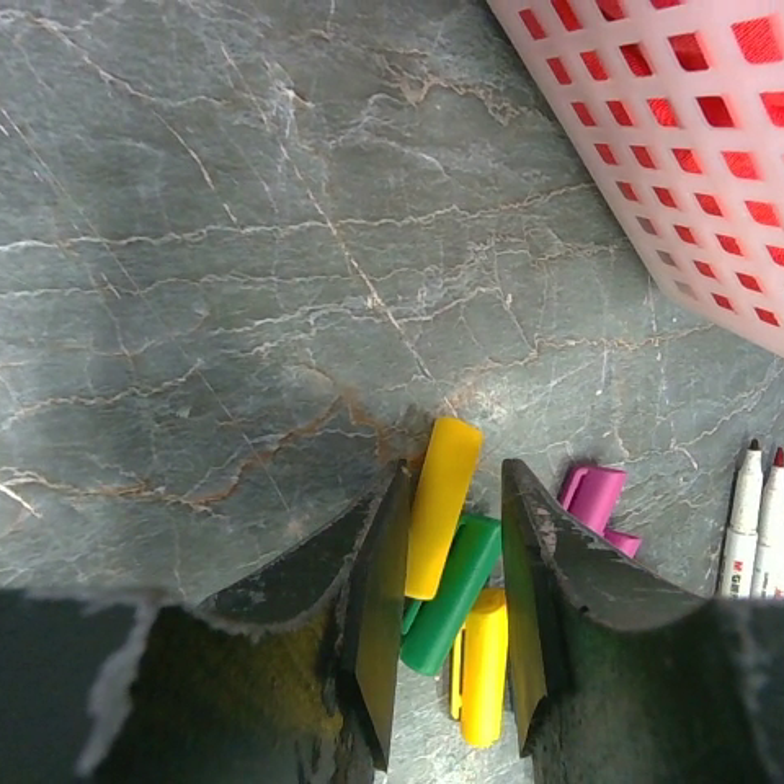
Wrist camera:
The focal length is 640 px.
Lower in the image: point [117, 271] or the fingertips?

the fingertips

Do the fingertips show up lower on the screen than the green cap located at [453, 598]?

no

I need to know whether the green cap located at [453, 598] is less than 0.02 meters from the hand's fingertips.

no

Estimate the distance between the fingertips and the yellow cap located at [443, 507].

about 0.3 inches

